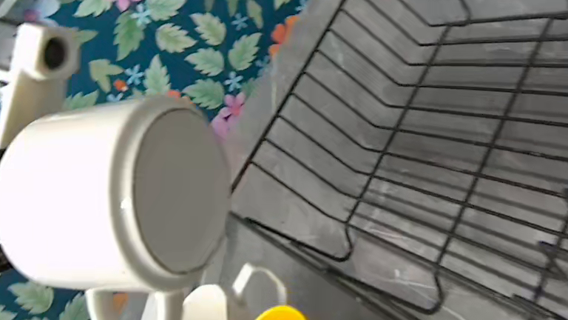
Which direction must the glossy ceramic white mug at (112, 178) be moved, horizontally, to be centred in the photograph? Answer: Right
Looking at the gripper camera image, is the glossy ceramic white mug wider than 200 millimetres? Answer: No
